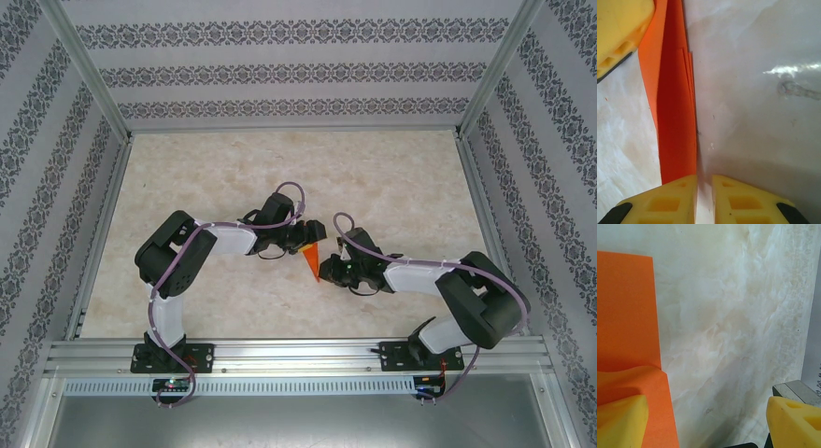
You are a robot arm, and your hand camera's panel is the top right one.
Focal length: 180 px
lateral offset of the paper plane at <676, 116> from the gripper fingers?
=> left: 15 mm
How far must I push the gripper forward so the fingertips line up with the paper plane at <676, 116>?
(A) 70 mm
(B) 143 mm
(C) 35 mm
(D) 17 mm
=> D
